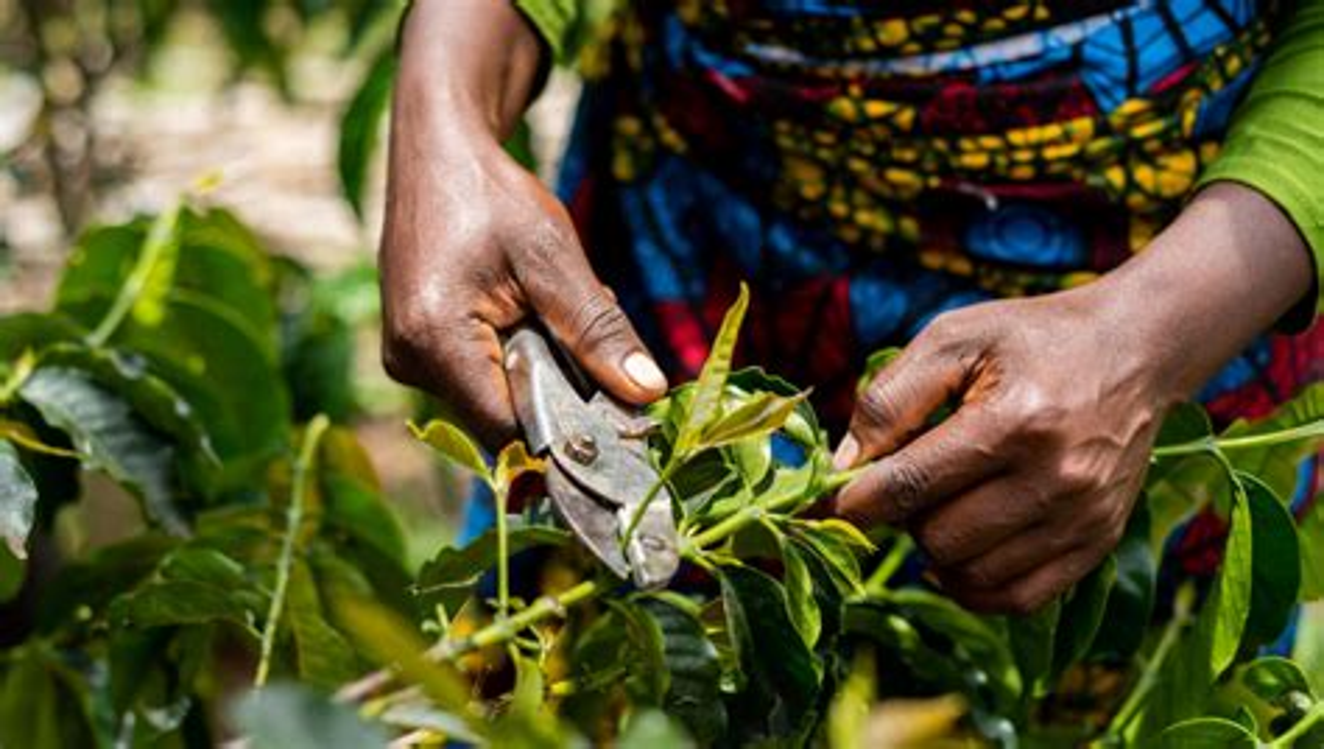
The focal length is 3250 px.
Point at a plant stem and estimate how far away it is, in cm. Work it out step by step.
Position in the image: (289, 540)
Edges: (258, 686), (319, 415)
Apparent span = √((319 − 258)² + (686 − 415)²) = 278 px
True span ≈ 10.7 cm
Depth = focal length × true span / apparent span = 3250 × 10.7 / 278 = 125.1 cm
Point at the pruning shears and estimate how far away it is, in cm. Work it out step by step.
Position in the image: (593, 462)
Edges: (518, 328), (663, 585)
Apparent span = √((663 − 518)² + (585 − 328)²) = 295 px
True span ≈ 9.0 cm
Depth = focal length × true span / apparent span = 3250 × 9.0 / 295 = 99.2 cm
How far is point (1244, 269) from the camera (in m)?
1.065
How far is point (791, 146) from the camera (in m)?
1.220
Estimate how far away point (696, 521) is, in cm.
99.9
